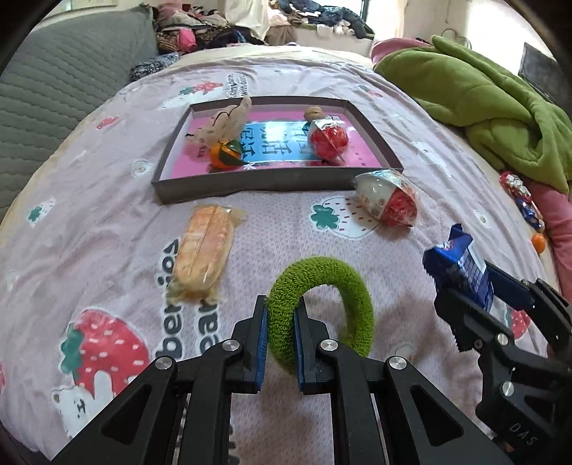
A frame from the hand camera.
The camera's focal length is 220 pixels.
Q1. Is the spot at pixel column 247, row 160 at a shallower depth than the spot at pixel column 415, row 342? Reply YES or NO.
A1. NO

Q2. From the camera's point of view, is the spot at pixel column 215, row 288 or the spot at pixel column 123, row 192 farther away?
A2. The spot at pixel column 123, row 192

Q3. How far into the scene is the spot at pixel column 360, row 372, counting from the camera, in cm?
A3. 6.2 centimeters

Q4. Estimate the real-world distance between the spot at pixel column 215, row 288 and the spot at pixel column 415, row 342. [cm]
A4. 16.9 centimeters

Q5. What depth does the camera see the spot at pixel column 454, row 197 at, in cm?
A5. 24.6 centimeters

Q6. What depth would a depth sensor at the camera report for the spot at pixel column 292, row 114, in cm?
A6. 34.8 centimeters

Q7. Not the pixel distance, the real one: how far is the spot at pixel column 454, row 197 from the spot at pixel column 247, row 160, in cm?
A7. 30.1 centimeters

